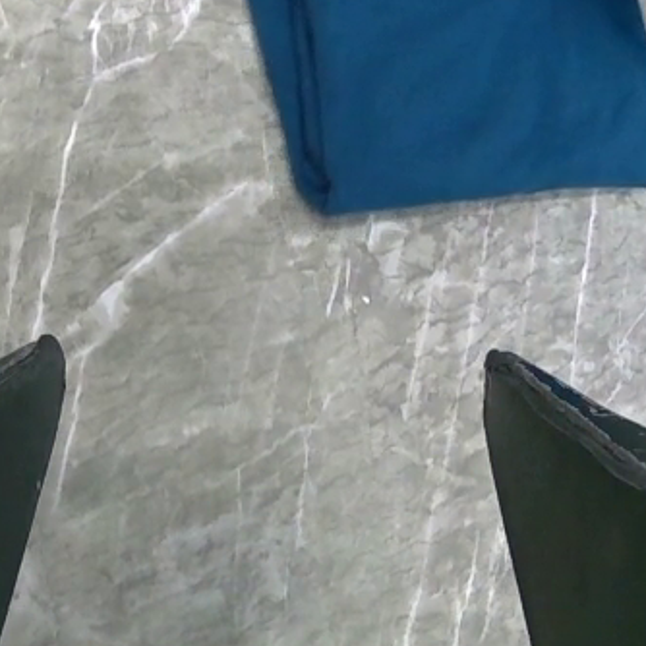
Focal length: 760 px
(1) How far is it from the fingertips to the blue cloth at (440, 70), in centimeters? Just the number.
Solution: 27.9
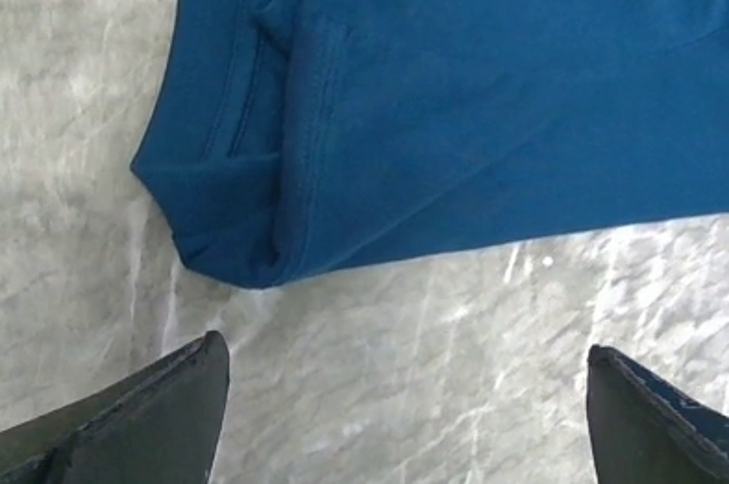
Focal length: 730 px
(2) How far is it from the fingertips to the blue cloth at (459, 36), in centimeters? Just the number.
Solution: 13.6
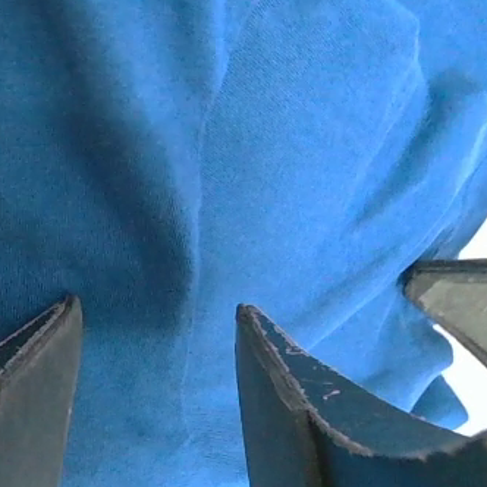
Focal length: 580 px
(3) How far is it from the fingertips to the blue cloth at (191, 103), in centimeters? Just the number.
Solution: 5.4
